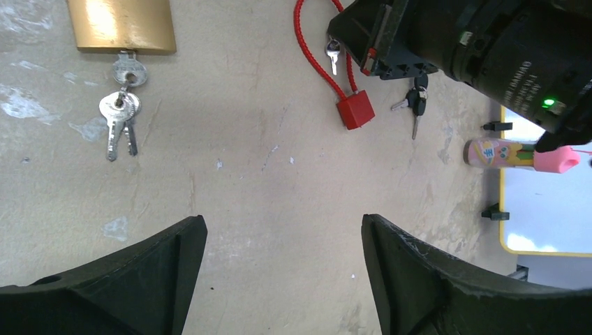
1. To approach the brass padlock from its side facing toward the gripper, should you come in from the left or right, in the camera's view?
right
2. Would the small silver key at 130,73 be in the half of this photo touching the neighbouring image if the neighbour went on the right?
no
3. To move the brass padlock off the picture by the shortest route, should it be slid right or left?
left
